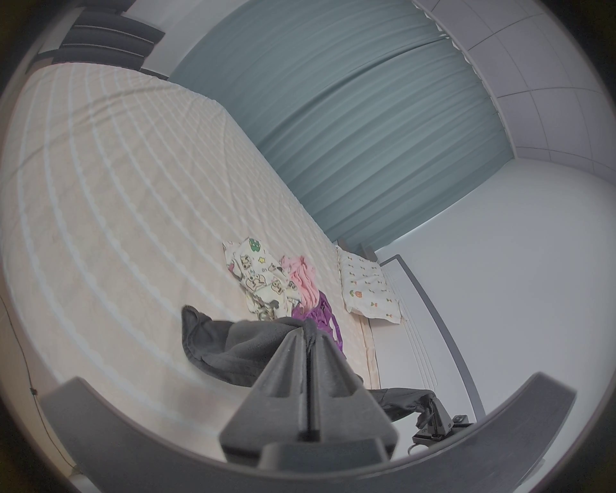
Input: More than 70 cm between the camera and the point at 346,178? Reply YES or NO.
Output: YES.
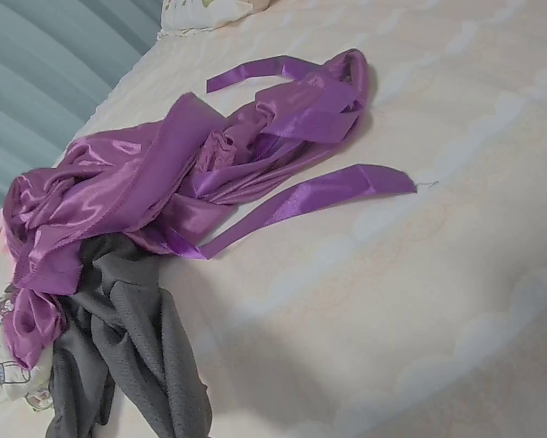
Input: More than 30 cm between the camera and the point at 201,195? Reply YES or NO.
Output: NO.
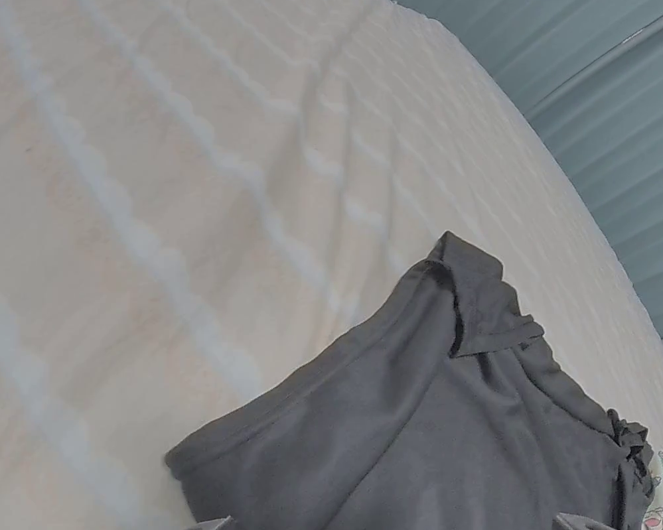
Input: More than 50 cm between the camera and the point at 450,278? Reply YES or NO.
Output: NO.
